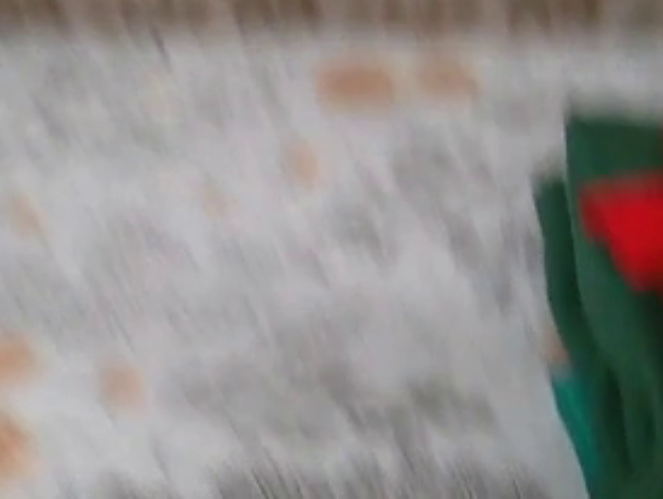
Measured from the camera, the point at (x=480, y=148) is 15.8 in away.
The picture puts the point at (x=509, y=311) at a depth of 13.0 in.
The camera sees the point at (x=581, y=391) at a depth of 11.3 in.
